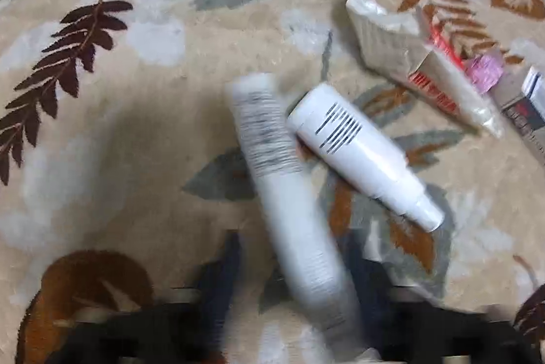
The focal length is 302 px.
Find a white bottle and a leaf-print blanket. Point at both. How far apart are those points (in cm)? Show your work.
White bottle: pixel (359, 152), depth ≈ 14.3 cm
Leaf-print blanket: pixel (98, 137), depth ≈ 14.0 cm
Gap across the image ≈ 13.8 cm
Depth gap = 14.3 − 14.0 = 0.3 cm
Total distance = √(gap across the image² + depth gap²) = √(13.8² + 0.3²) = 13.8 cm
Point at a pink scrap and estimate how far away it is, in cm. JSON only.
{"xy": [484, 73], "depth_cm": 17.4}
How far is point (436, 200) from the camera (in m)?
0.165
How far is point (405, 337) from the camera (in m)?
0.066
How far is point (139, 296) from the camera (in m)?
0.120
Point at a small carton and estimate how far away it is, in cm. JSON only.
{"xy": [541, 117], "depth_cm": 16.6}
